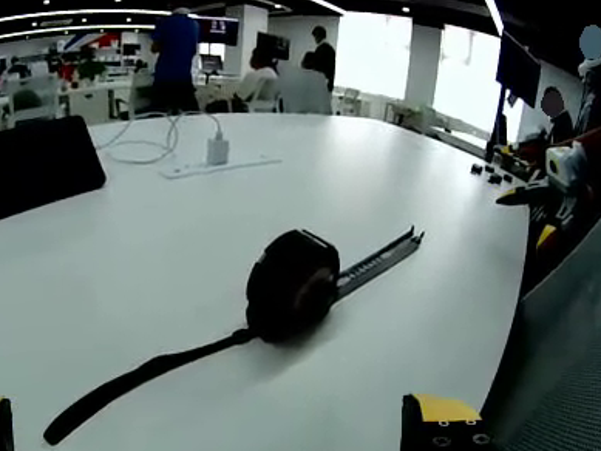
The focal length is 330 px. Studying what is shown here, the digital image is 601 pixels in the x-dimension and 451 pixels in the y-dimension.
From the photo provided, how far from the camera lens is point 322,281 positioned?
0.266 m

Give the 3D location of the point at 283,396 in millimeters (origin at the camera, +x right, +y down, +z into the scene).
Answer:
(-7, 126, 222)

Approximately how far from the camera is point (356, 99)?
18.580 feet

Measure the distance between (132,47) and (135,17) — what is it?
0.789 m

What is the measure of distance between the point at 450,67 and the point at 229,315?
579.5 centimetres

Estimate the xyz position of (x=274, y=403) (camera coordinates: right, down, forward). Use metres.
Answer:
(-0.014, 0.129, 0.215)

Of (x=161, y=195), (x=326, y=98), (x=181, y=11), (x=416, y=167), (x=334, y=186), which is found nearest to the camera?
(x=161, y=195)

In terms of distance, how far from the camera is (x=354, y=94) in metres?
5.763

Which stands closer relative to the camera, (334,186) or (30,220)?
(30,220)

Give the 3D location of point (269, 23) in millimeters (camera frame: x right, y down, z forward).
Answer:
(-450, -4674, 6612)

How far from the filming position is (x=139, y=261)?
0.327 metres

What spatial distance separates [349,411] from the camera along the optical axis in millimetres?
221

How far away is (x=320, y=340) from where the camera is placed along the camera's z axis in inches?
11.12

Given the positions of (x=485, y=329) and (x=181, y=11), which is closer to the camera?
(x=485, y=329)

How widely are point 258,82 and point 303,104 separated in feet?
4.228

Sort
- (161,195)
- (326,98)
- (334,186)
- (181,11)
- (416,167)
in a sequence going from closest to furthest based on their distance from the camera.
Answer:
(161,195) < (334,186) < (416,167) < (326,98) < (181,11)

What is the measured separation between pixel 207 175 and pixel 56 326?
1.411 ft

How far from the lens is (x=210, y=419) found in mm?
191

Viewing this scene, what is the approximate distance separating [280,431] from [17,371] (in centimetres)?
20.9

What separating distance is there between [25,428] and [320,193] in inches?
22.08

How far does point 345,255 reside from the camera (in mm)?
423

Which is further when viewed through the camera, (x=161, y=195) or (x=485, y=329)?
(x=161, y=195)

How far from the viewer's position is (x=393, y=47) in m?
5.196
